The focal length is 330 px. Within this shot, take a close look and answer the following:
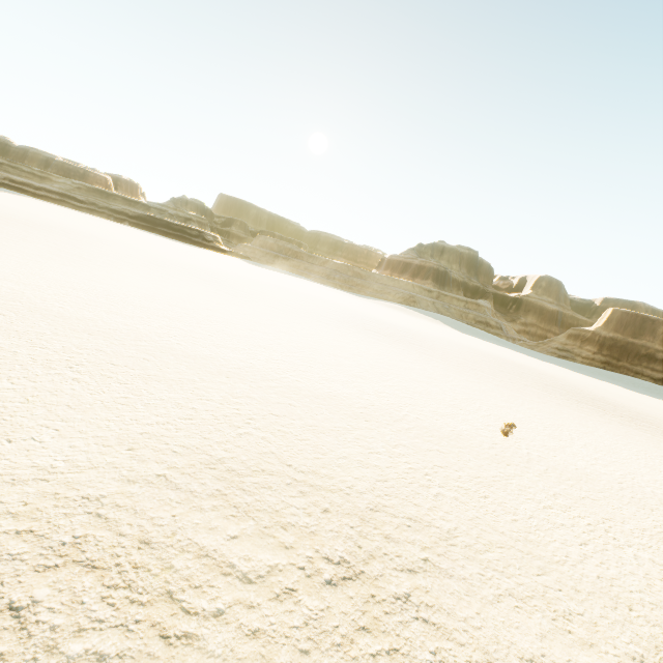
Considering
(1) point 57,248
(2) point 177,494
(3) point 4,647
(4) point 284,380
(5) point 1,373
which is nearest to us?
(3) point 4,647

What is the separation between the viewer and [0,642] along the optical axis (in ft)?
7.86

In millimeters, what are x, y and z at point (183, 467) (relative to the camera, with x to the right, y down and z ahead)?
(-2112, 1949, 4742)

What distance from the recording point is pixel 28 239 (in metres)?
20.2

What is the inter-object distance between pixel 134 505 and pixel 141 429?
1677mm

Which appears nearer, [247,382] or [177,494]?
[177,494]

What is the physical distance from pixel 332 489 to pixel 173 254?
4537 cm

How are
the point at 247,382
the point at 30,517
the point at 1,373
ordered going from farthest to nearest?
the point at 247,382 → the point at 1,373 → the point at 30,517

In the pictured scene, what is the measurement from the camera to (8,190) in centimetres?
7994

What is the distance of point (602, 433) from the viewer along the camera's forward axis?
15109 mm

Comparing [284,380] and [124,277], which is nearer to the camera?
[284,380]

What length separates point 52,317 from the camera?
888 cm

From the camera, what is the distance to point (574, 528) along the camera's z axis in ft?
20.6

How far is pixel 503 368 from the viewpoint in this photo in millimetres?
28828

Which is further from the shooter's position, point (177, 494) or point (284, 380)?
point (284, 380)

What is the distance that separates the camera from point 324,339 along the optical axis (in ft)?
56.9

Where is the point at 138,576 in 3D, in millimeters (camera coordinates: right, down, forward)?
(-1818, 2305, 3119)

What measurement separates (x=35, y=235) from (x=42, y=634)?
28637 mm

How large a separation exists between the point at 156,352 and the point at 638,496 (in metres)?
13.3

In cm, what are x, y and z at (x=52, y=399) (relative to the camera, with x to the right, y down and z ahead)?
(-454, 110, 539)

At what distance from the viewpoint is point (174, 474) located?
455cm

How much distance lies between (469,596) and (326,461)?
2.79 metres

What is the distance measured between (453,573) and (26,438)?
588 cm
